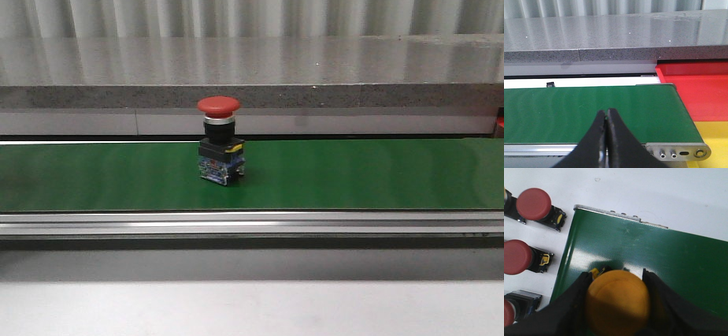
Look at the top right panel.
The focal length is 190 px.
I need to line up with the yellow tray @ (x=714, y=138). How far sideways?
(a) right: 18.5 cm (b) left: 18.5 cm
a
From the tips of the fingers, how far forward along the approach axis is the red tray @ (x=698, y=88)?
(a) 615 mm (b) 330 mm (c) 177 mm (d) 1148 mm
b
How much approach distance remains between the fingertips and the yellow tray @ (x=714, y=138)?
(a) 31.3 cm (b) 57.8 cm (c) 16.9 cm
c
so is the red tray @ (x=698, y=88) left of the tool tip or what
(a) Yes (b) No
b
